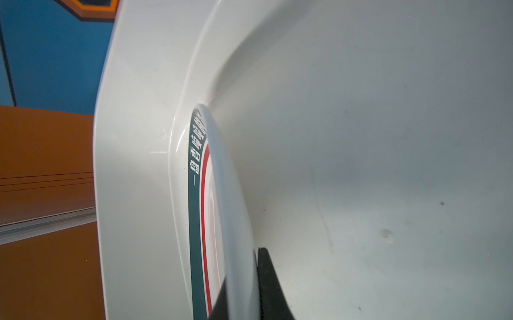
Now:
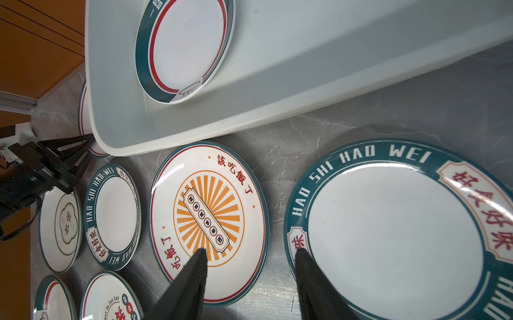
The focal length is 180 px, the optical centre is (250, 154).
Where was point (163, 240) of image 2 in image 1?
out of view
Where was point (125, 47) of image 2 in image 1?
[152, 241]
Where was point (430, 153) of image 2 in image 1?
out of view
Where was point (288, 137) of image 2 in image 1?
out of view
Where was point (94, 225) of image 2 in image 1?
out of view
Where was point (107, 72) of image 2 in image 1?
[130, 311]
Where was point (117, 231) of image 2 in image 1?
out of view
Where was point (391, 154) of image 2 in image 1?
out of view
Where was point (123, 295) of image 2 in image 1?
out of view
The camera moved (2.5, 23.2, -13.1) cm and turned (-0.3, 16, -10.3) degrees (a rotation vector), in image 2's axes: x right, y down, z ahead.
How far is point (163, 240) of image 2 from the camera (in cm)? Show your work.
In image 1: out of view, so can't triangulate
Depth: about 27.8 cm
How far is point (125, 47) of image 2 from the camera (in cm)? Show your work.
In image 1: (152, 241)
Lens distortion: small, but non-square pixels can throw off triangulation
Depth: about 29.8 cm
